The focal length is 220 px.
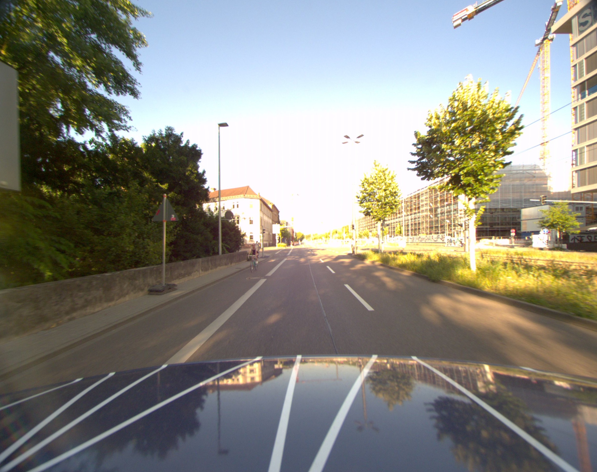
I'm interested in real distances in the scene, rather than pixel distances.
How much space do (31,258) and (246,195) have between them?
164ft

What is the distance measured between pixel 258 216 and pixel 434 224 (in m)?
57.4

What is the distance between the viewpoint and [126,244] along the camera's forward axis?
6.99 m

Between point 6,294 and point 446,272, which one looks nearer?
point 6,294

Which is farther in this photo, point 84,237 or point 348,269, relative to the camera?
point 348,269

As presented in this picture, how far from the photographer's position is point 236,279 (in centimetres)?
1047

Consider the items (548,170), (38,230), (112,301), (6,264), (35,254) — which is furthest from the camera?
(548,170)

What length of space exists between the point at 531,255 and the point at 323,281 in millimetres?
16863

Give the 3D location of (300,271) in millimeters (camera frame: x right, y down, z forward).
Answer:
(123, 1998, 12469)

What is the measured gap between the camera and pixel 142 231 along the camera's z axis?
793 cm

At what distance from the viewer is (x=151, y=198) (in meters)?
8.85

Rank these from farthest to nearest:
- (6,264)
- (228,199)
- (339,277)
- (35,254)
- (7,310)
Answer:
(228,199), (339,277), (35,254), (6,264), (7,310)

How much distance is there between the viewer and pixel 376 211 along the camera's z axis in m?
17.3

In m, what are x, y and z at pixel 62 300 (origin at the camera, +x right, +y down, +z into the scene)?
(-4.48, 1.21, 4.21)

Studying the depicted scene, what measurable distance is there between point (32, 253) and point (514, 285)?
11.1 meters

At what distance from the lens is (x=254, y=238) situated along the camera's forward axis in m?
53.9

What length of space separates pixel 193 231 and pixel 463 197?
1240cm

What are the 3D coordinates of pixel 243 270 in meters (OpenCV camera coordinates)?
(-3.29, 2.05, 13.32)

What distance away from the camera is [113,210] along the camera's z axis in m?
7.28

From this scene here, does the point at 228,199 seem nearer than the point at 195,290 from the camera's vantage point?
No

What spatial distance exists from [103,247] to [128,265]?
81 centimetres

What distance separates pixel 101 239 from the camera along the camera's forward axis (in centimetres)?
738

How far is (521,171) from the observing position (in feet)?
201
